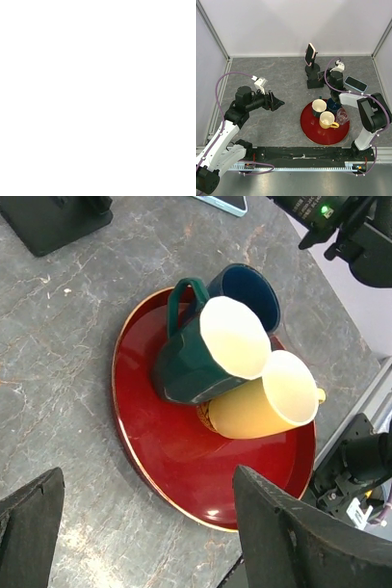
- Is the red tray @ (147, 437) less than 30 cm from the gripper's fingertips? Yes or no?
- Yes.
